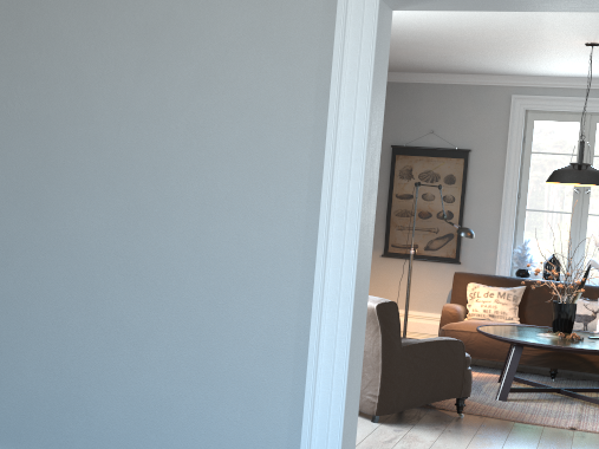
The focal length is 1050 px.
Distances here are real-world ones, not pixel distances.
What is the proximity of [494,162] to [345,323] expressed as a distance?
287 inches

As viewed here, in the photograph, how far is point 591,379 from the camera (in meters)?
9.55

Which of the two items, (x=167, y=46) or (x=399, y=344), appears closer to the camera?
(x=167, y=46)

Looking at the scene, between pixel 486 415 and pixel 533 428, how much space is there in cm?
36

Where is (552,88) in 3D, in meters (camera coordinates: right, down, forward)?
(2.41, -1.31, 10.38)

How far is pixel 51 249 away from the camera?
3822mm

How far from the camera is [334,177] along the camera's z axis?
3.50m

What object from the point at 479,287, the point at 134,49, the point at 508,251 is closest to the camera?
the point at 134,49

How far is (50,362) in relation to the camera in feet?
12.5

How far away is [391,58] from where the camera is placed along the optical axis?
974 centimetres

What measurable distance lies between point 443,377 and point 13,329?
3.78m

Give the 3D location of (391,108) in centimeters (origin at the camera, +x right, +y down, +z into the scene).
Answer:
(92, -118, 1080)

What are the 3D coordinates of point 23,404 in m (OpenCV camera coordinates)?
(-1.04, 0.68, 3.86)

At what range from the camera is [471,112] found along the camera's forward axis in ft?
34.7

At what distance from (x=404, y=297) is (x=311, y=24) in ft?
24.4

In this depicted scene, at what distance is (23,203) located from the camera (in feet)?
12.6

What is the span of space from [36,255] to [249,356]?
91 cm

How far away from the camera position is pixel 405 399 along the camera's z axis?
22.5 ft

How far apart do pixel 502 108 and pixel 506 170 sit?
617mm

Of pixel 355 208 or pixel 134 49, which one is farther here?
pixel 134 49

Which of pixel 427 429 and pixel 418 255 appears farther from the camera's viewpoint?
pixel 418 255

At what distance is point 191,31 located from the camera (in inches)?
144

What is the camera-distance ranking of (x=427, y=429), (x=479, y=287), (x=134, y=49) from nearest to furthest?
1. (x=134, y=49)
2. (x=427, y=429)
3. (x=479, y=287)
